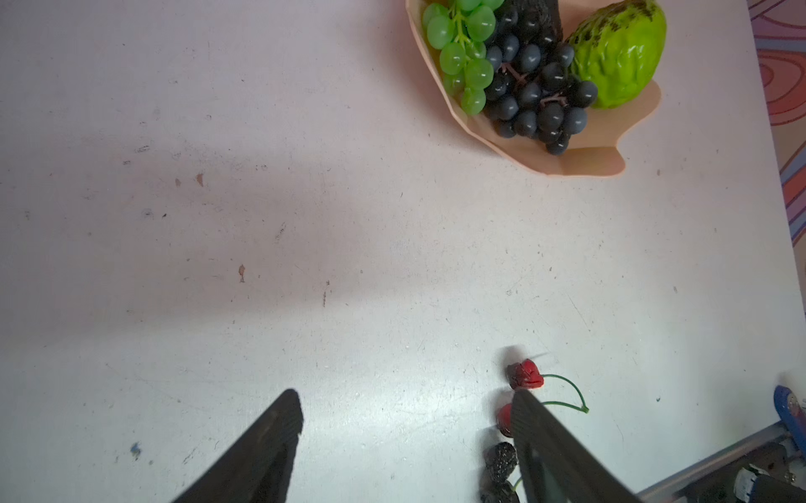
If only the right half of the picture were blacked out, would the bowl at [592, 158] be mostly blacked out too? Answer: Yes
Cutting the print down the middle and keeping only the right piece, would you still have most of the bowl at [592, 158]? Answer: Yes
